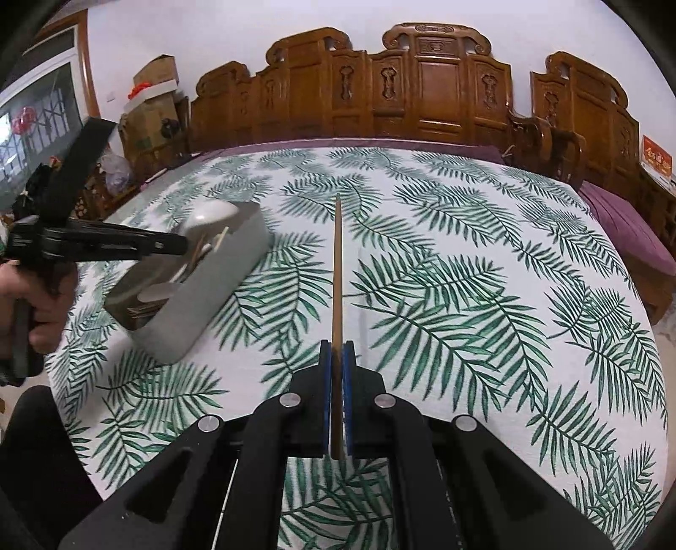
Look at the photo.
Distance of the surface at (343, 118) from the lens? Answer in millimetres. Answer: 1135
depth from camera for the surface at (441, 445)
Answer in millimetres. Answer: 64
Depth estimate for the surface at (263, 351), please. Answer in millimetres. Answer: 209
The surface at (144, 321) and the surface at (188, 258): which of them is farther from the lens? Answer: surface at (188, 258)
What distance is the surface at (390, 319) from the camera at? Answer in millimetres. Answer: 218
Compute the depth of the surface at (275, 103) in camera coordinates. Answer in millimetres. Answer: 1226
